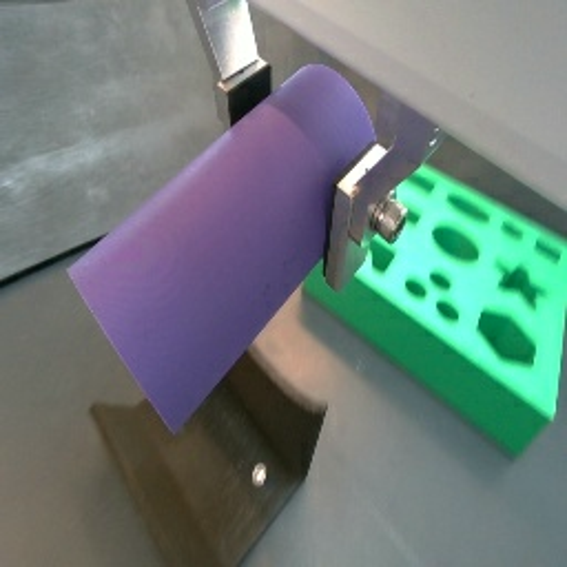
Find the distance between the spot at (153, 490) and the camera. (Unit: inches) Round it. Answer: 9 in.
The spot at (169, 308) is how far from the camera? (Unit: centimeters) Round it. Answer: 10 cm.
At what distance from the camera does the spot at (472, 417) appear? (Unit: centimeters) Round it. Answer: 31 cm.
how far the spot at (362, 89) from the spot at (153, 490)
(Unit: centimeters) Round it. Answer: 56 cm.
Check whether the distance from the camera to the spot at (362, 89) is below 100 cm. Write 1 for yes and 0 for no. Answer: 1
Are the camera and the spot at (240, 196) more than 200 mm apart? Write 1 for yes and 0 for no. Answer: 0
